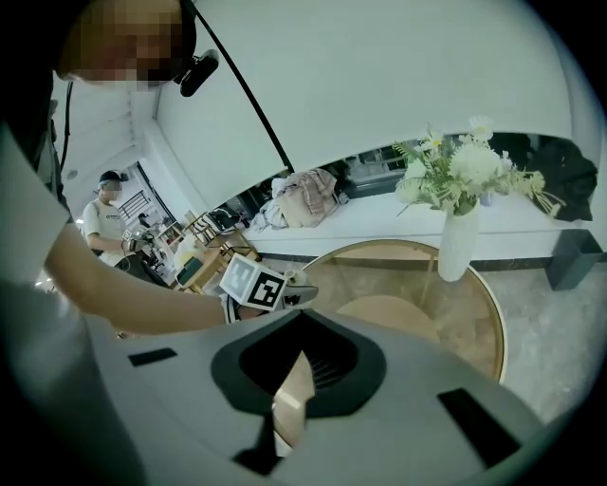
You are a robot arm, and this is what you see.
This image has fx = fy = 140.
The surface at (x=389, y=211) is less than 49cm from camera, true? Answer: No
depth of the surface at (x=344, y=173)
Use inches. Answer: About 43.0in
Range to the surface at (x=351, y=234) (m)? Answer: About 0.805m
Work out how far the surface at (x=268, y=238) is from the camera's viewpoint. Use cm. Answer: About 129.4cm
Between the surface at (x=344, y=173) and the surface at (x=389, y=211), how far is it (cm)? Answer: About 58.4cm
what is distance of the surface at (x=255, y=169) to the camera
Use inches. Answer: About 42.7in
